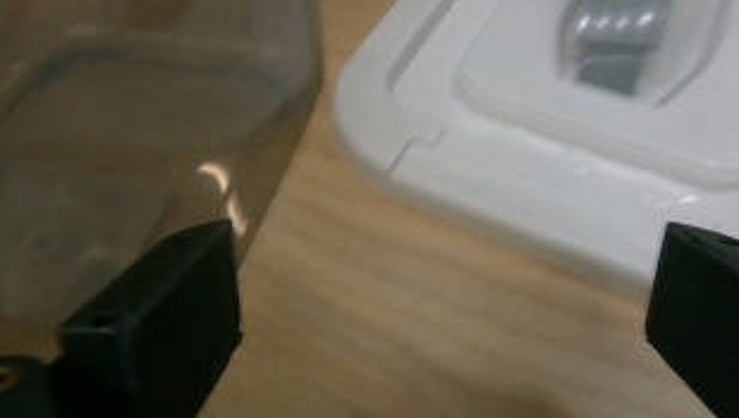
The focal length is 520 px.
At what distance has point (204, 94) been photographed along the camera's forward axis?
7.68 inches

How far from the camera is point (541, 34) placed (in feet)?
0.65

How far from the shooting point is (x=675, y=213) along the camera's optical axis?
14.5 centimetres

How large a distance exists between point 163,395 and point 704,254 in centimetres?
8.1

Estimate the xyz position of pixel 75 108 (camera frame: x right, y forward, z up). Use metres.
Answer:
(-0.109, 0.198, 0.037)

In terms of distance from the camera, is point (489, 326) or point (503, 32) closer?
point (489, 326)

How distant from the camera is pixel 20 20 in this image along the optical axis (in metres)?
0.24

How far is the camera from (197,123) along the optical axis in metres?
0.19

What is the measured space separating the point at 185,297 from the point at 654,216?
127mm

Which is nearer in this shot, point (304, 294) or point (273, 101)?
point (304, 294)

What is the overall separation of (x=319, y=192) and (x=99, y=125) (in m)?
0.09

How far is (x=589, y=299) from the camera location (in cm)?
13.3

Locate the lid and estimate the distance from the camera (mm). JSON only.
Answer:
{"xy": [654, 96], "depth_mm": 173}

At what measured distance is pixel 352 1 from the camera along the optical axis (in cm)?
22.2

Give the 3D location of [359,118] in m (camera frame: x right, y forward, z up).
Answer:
(-0.003, 0.165, 0.028)

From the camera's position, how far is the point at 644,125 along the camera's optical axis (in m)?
0.17

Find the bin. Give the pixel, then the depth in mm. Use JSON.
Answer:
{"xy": [89, 96], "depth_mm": 201}

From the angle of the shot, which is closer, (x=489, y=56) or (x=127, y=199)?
(x=127, y=199)

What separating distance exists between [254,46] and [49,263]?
0.11m
